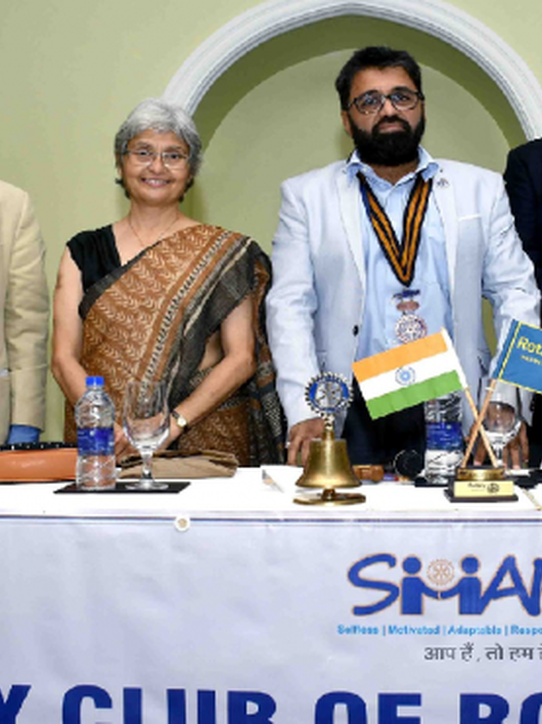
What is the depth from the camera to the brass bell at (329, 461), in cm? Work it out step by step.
Edges: (329, 416), (329, 505)
Actual span parallel to the image plane ~ 12.7 cm
Span in the image = 505 - 416 = 89 px
Focal length ~ 1100 px
Depth = focal length * actual span / span in the image = 1100 * 12.7 / 89 = 157.0 cm
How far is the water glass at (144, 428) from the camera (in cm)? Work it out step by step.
Edges: (146, 380), (146, 490)
Actual span parallel to the image plane ~ 17.1 cm
Span in the image = 490 - 380 = 110 px
Depth = focal length * actual span / span in the image = 1100 * 17.1 / 110 = 171.0 cm
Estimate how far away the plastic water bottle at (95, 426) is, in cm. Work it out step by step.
Edges: (94, 375), (96, 491)
Actual span parallel to the image plane ~ 17.8 cm
Span in the image = sqrt((96 - 94)**2 + (491 - 375)**2) = 116 px
Depth = focal length * actual span / span in the image = 1100 * 17.8 / 116 = 168.8 cm
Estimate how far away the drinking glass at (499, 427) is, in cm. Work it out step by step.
Edges: (499, 383), (504, 462)
Actual span parallel to the image plane ~ 12.6 cm
Span in the image = sqrt((504 - 499)**2 + (462 - 383)**2) = 79 px
Depth = focal length * actual span / span in the image = 1100 * 12.6 / 79 = 175.4 cm
